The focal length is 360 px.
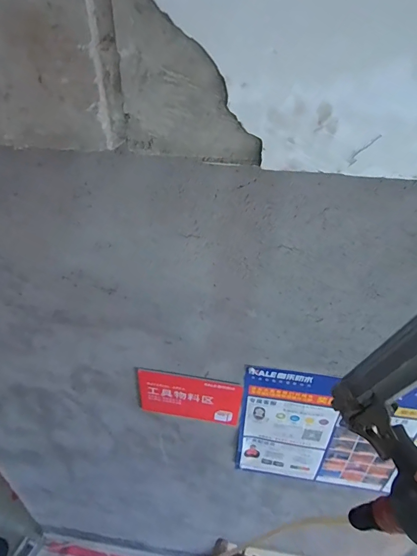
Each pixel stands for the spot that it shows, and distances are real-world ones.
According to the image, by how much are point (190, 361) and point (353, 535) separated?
52.11 inches

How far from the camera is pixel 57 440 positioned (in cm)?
133.9

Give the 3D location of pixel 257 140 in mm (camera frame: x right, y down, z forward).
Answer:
(65, -183, 477)

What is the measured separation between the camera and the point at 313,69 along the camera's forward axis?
16.31 inches

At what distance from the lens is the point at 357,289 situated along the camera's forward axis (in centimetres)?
74.9

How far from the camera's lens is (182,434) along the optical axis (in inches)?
47.73

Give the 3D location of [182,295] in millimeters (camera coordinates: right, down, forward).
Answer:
(-61, 41, 837)

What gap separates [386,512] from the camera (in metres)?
0.305

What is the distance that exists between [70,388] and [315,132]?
1.017 m

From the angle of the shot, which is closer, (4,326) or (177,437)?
(4,326)

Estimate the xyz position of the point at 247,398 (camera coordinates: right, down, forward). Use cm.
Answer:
(11.1, 34.1, 101.6)

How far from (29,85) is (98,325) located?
613 mm

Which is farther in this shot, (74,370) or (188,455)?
(188,455)

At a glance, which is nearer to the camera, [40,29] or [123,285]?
[40,29]

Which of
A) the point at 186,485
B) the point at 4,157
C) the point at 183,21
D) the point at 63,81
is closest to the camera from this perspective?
the point at 183,21

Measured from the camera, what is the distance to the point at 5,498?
6.916ft

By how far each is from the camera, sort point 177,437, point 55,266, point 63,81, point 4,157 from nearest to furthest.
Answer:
point 63,81, point 4,157, point 55,266, point 177,437

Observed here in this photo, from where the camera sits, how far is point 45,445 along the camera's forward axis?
1.361 metres

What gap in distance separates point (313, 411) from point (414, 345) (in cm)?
81.1

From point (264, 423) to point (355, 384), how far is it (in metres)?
0.831

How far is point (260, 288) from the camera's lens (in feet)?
2.598

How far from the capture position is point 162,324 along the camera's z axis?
0.913 meters

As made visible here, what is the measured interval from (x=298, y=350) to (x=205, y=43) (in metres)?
0.673
